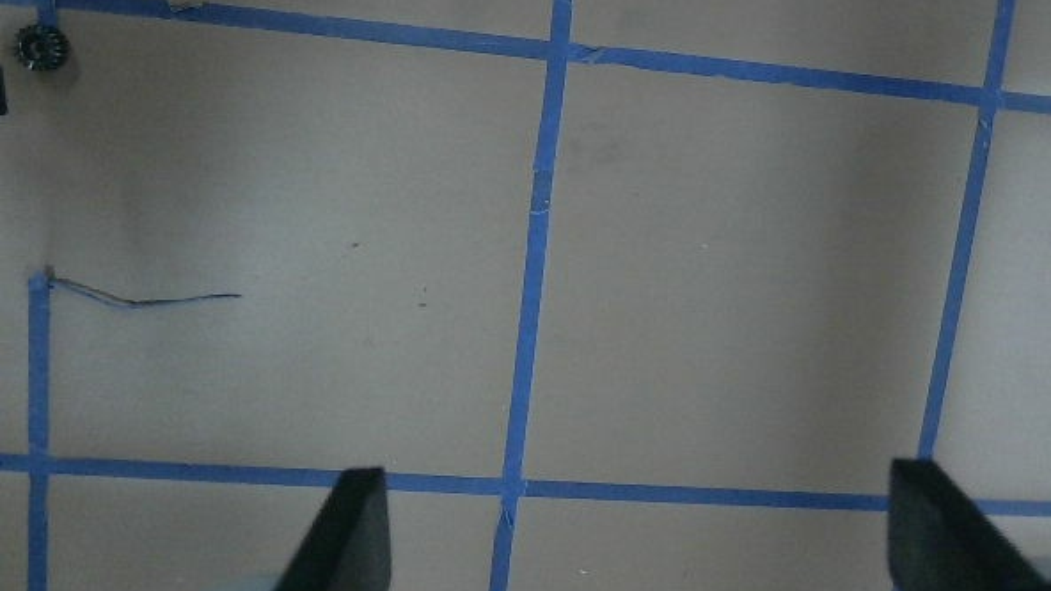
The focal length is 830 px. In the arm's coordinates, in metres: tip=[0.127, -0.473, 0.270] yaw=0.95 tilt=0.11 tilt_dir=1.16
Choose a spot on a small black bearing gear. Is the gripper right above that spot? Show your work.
Small black bearing gear: at (41, 43)
Spot straight below the gripper: (541, 247)
Gap right in the image: about -0.238 m
Gap up in the image: about 0.110 m
Image right, in the arm's axes = (cos(yaw), sin(yaw)) = (cos(0.95), sin(0.95)) = (0.582, 0.813)
Image up, in the arm's axes = (-sin(yaw), cos(yaw)) = (-0.813, 0.582)
Move = gap right * image right + gap up * image up = -0.238 * (0.582, 0.813) + 0.110 * (-0.813, 0.582) = (-0.228, -0.129) m
New position = tip + move = (0.127, -0.473) + (-0.228, -0.129) = (-0.101, -0.602) m
Length of the move = sqrt((-0.228)^2 + (-0.129)^2) = 0.262 m
Lined up (within 0.02 m)? 0.262 >= 0.02, so no
